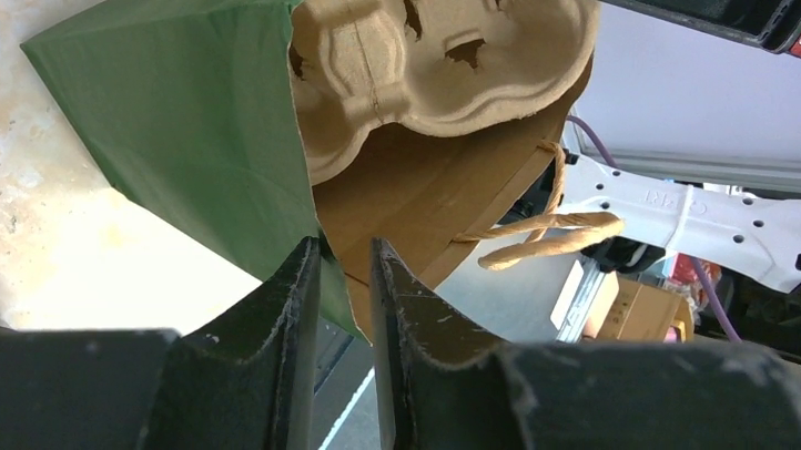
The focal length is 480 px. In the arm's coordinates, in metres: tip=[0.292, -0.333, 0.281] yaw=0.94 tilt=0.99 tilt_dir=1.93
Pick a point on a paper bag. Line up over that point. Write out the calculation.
Paper bag: at (161, 68)
Going straight down, the gripper lands at: (269, 225)
Offset right in the image ≈ -0.029 m
Offset up in the image ≈ 0.059 m
Image right, in the arm's axes = (cos(yaw), sin(yaw)) = (cos(0.94), sin(0.94)) = (0.590, 0.808)
Image up, in the arm's axes = (-sin(yaw), cos(yaw)) = (-0.808, 0.590)
Move = offset right · image right + offset up · image up = -0.029 · (0.590, 0.808) + 0.059 · (-0.808, 0.590) = (-0.065, 0.011) m
New position = tip + move = (0.292, -0.333) + (-0.065, 0.011) = (0.227, -0.322) m
Length of the move = √((-0.065)² + 0.011²) = 0.066 m
Already lined up (within 0.02 m)? 0.066 ≥ 0.02, so no
